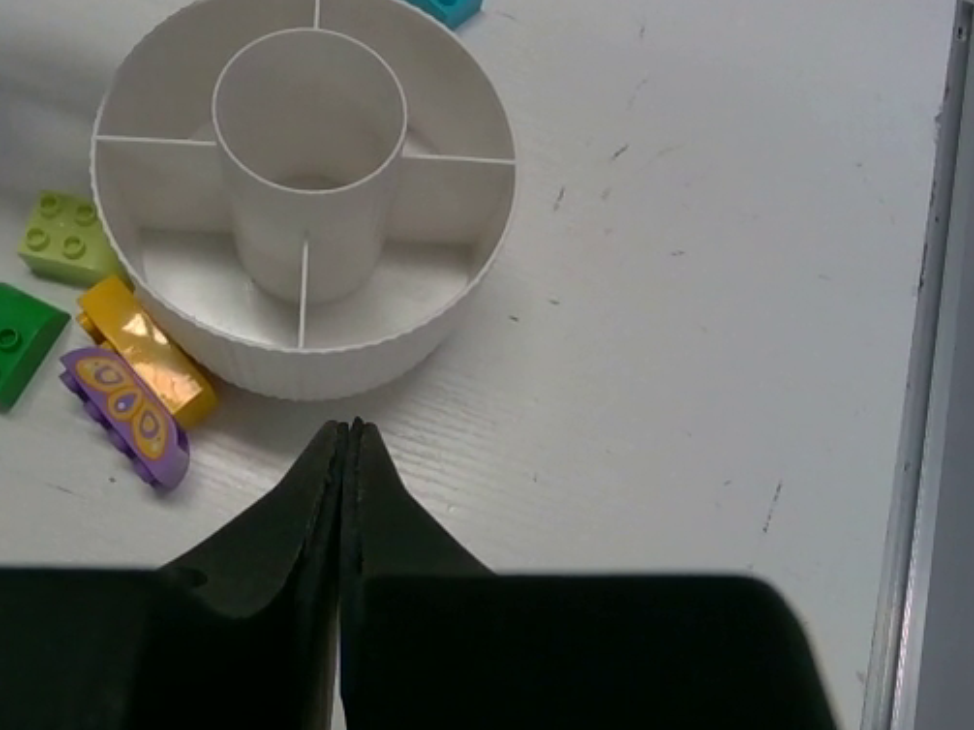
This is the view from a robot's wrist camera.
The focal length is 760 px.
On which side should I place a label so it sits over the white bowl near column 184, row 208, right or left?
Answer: left
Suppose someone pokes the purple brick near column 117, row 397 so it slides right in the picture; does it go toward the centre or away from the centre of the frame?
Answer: toward the centre
